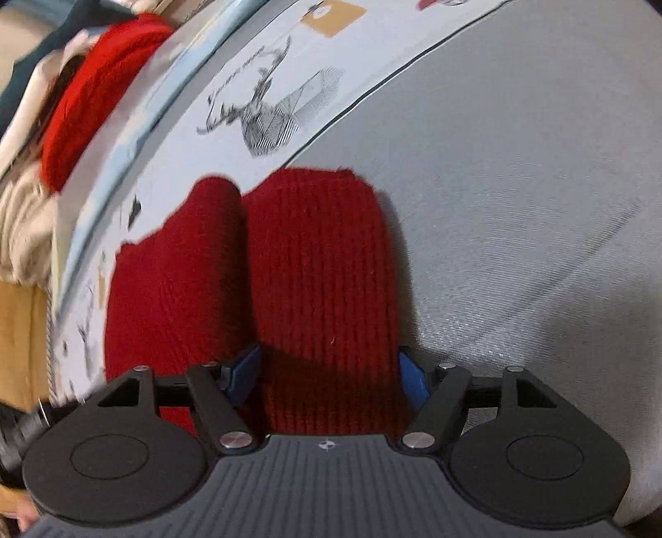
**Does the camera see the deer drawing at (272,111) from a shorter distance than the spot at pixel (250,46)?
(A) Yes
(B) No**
(A) Yes

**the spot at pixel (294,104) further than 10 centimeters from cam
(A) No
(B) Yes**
(B) Yes

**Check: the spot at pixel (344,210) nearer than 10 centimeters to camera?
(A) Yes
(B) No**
(B) No

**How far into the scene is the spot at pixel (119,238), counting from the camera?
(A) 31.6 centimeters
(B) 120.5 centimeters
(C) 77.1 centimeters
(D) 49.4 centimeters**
(D) 49.4 centimeters

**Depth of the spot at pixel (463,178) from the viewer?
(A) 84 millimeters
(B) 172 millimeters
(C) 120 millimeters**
(B) 172 millimeters

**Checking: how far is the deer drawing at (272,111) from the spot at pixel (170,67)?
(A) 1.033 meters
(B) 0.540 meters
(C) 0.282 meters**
(B) 0.540 meters

